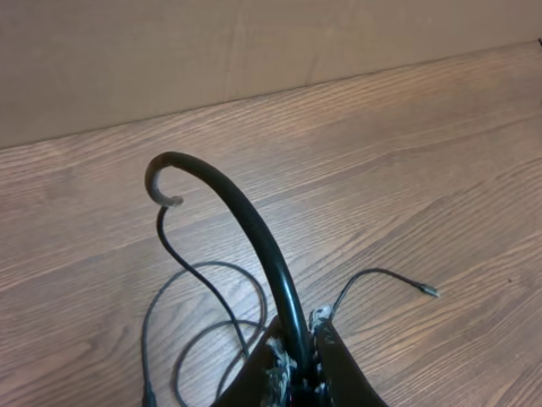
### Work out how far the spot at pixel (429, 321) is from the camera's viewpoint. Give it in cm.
50.5 centimetres.

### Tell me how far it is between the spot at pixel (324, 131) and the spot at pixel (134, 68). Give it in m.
0.287 metres.

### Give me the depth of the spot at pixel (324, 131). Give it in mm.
586 millimetres.

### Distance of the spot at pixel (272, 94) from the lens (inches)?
23.3 inches.

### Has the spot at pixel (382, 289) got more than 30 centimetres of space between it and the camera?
Yes.

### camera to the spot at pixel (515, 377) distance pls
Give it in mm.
499 millimetres.

